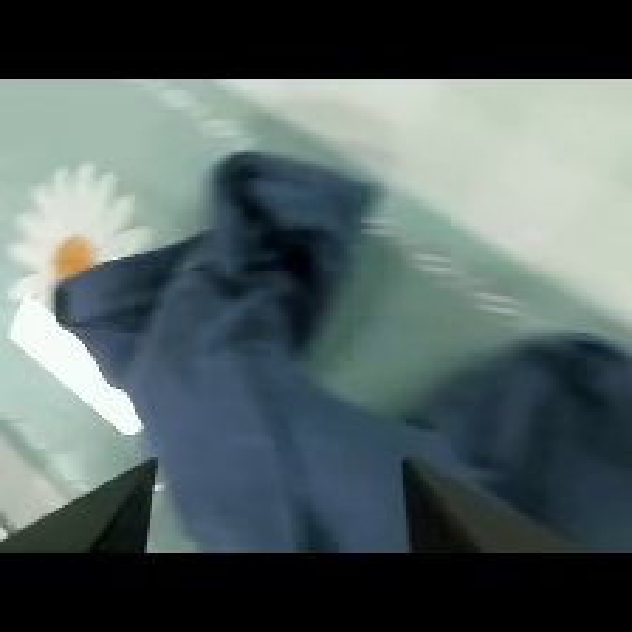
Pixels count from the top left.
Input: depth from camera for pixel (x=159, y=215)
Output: About 37.1 centimetres.
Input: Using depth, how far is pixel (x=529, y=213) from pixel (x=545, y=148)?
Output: That's roughly 2.6 centimetres.
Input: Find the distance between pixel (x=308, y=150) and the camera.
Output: Its depth is about 31.7 centimetres.
